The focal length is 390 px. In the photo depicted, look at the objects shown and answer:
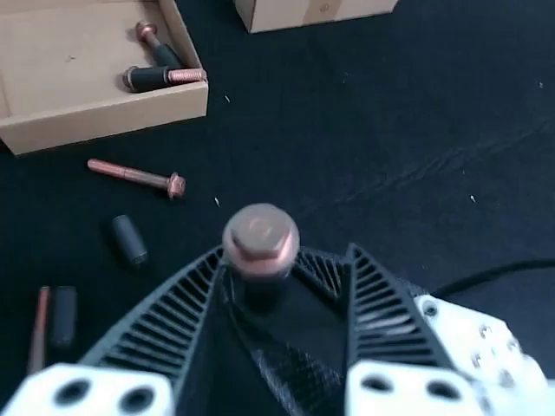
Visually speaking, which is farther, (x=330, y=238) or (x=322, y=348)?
(x=330, y=238)

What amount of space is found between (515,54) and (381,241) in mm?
306

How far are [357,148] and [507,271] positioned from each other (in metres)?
0.165

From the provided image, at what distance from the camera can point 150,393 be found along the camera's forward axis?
7.3cm

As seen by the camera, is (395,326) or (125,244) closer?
(395,326)

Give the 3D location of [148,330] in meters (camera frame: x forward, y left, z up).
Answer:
(0.092, 0.030, -0.028)

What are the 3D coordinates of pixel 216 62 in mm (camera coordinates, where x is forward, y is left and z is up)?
(364, 57, 136)

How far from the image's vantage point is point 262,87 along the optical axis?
1.189 ft

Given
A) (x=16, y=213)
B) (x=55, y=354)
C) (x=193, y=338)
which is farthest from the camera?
(x=16, y=213)

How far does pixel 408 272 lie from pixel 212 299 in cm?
24.7

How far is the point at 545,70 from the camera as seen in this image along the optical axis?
44.9cm

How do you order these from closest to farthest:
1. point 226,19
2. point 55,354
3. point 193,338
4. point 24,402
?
point 24,402 < point 193,338 < point 55,354 < point 226,19

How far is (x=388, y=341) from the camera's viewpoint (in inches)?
3.46

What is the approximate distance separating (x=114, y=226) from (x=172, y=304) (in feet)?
0.649

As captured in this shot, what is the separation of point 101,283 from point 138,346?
20.6 centimetres

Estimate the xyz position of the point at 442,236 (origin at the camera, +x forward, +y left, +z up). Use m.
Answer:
(0.336, -0.141, -0.023)

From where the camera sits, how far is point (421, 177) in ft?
1.169

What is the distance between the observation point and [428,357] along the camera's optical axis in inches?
3.31

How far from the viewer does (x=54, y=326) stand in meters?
0.243

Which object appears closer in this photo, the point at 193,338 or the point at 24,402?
the point at 24,402

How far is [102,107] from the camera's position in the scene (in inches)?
11.03

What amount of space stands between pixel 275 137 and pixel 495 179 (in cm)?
21.2

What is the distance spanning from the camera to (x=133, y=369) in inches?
3.22
